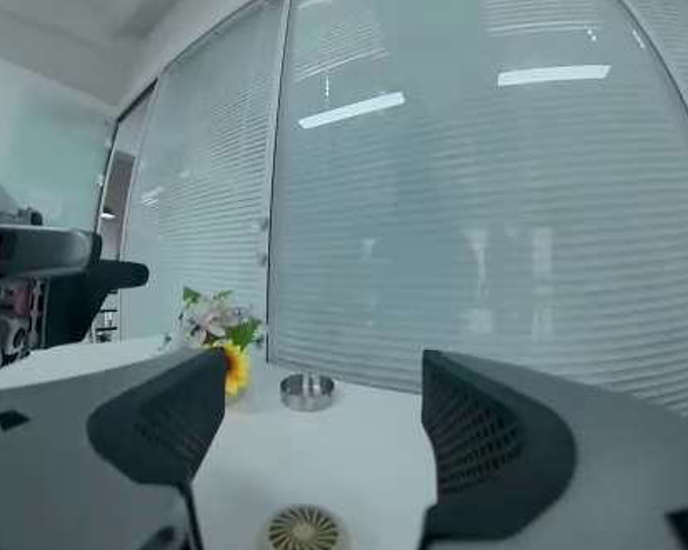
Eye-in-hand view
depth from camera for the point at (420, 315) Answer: Approximately 507 mm.
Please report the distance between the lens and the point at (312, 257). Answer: Approximately 607 mm.
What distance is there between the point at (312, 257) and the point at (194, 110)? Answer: Approximately 959 mm.
